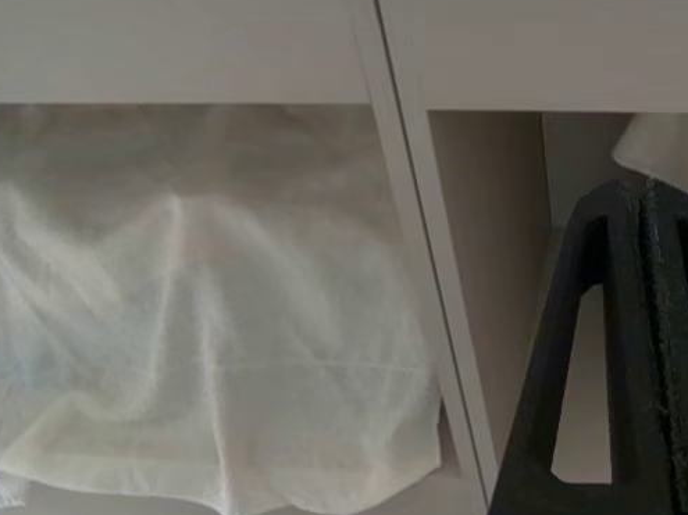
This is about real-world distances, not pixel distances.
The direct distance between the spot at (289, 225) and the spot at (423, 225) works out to 0.222 m.
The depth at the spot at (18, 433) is 0.959 m.
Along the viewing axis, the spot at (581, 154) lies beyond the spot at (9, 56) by 0.328 m.
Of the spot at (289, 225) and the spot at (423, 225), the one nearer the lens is the spot at (423, 225).
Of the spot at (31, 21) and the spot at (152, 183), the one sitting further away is the spot at (152, 183).
